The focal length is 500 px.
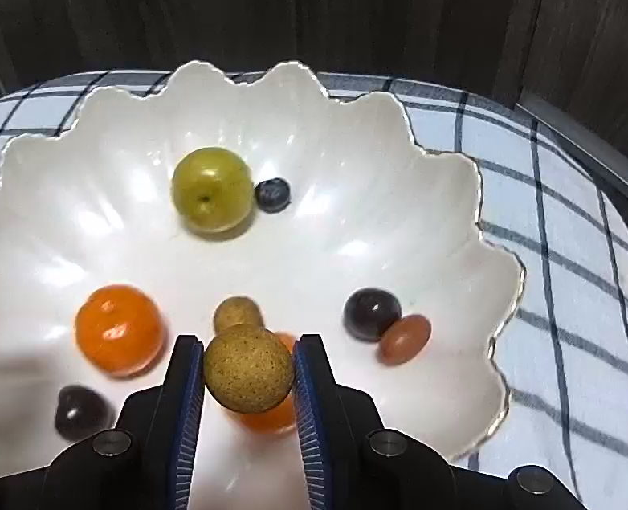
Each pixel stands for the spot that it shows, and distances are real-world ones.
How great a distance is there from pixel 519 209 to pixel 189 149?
218mm

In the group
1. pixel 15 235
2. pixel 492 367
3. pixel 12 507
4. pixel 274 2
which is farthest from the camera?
pixel 274 2

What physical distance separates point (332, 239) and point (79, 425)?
0.559 feet

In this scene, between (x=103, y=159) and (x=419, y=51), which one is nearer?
(x=103, y=159)

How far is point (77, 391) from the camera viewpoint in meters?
0.204

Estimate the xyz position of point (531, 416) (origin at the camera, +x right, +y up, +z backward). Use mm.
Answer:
(113, -83, -228)

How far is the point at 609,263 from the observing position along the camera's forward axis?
282mm

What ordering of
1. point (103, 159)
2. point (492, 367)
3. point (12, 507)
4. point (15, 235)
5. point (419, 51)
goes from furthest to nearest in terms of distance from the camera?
1. point (419, 51)
2. point (103, 159)
3. point (15, 235)
4. point (492, 367)
5. point (12, 507)

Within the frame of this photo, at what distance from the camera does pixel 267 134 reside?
297 mm

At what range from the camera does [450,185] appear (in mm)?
243

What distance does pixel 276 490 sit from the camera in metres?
0.201

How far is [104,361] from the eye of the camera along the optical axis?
0.216 meters

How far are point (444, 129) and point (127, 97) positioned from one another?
8.86 inches

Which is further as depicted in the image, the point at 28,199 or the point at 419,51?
the point at 419,51

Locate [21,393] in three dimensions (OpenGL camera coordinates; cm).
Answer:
(-14.4, -7.3, -21.1)

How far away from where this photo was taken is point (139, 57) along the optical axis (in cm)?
58.5

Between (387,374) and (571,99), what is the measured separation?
0.367 metres

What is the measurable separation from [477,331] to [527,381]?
64mm

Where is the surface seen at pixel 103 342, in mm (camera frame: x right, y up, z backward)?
(-96, -42, -213)

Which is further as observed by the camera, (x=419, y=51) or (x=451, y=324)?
(x=419, y=51)

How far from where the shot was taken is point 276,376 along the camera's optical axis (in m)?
0.112

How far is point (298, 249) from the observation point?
286mm
